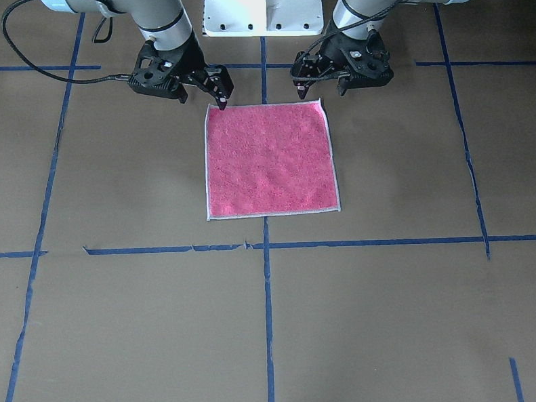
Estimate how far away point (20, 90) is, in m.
0.95
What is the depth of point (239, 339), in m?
0.77
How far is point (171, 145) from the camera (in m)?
0.91
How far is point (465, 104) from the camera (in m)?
0.98
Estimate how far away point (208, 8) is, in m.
1.03
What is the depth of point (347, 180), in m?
0.89
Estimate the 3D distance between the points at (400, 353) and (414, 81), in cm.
55.9
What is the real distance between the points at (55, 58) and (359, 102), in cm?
64.0
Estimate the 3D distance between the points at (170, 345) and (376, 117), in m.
0.58
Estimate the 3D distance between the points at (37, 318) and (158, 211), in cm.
25.8
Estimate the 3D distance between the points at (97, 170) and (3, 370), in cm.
36.2
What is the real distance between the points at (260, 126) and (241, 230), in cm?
22.0
